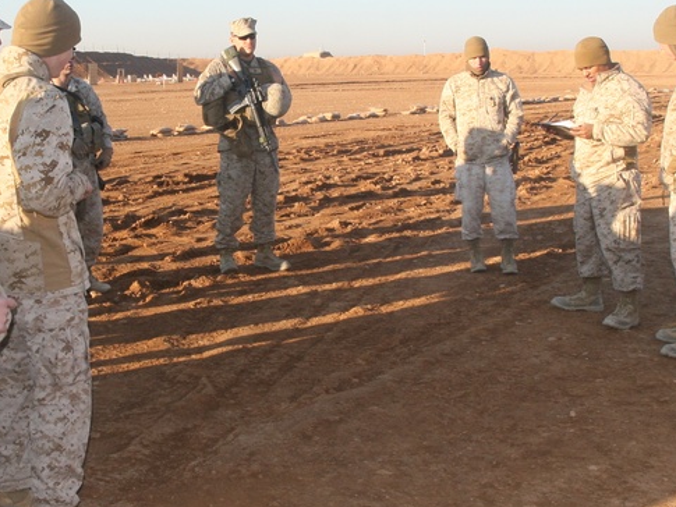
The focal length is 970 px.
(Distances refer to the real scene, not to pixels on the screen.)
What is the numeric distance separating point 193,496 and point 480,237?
16.0 feet

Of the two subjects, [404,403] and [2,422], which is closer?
[2,422]

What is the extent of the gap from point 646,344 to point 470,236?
227 centimetres

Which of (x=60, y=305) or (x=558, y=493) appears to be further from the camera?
(x=558, y=493)

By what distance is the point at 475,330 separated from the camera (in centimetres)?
726

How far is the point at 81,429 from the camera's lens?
3.96 metres

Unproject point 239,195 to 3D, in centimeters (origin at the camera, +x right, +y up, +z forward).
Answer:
(-92, 54, 895)

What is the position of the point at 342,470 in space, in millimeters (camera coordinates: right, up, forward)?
(15, -1080, 4879)

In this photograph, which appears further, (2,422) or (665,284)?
(665,284)

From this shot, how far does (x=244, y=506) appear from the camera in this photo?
4.45m

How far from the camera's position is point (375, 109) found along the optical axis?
31.1 meters

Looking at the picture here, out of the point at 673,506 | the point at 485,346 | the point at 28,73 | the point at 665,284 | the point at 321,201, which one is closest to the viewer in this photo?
the point at 28,73

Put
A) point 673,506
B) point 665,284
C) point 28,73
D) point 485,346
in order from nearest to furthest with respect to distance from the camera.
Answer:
point 28,73 → point 673,506 → point 485,346 → point 665,284

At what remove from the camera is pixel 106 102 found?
31709mm

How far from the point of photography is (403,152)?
18497mm

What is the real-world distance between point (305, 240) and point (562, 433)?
17.3ft

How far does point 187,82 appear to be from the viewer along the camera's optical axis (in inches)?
1774

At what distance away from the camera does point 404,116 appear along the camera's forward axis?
28283mm

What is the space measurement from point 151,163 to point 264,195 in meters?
7.83

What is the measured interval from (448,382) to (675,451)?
148 centimetres

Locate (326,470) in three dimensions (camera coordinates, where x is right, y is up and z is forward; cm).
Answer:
(-6, -108, 487)

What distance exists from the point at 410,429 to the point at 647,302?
3.29 m

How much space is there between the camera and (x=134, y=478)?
4.78 meters
